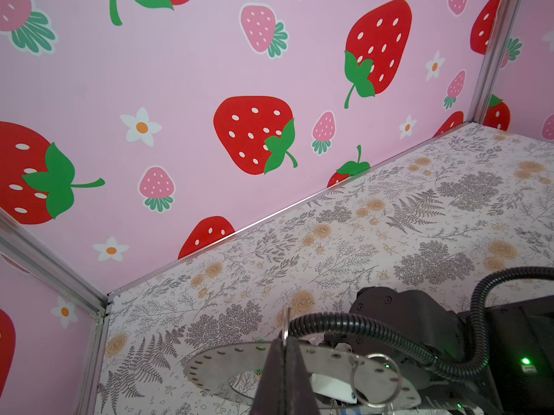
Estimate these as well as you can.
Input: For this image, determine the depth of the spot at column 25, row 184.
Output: 416 mm
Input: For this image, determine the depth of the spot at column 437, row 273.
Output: 395 mm
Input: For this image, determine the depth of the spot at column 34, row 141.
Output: 396 mm
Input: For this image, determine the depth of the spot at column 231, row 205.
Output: 592 mm
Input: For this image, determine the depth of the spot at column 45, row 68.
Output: 364 mm
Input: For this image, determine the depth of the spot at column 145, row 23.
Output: 383 mm
